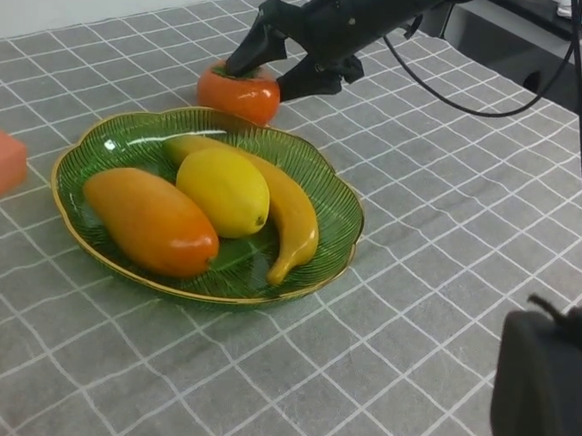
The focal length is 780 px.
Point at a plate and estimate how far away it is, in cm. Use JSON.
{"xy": [121, 142], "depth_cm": 70.3}
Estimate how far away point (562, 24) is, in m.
1.37
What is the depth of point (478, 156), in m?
0.91
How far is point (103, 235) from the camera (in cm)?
62.3
